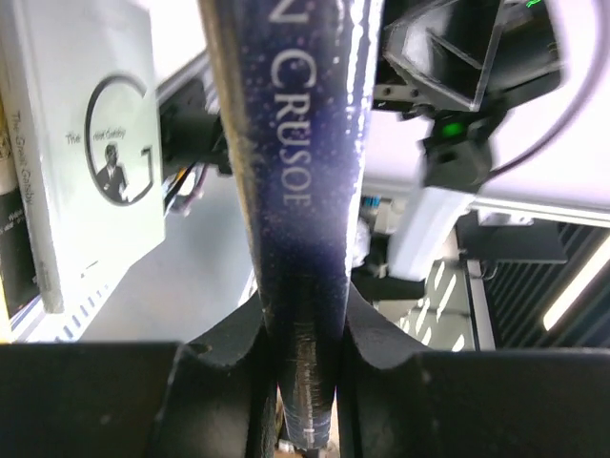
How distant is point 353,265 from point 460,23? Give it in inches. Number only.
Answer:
13.5
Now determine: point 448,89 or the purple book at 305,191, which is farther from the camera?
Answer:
point 448,89
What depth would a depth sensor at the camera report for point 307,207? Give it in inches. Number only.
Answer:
2.5
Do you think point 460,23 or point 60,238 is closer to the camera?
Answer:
point 460,23
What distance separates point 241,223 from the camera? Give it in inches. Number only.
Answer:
29.8
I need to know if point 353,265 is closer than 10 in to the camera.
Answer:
No
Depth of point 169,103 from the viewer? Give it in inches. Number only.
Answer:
16.4
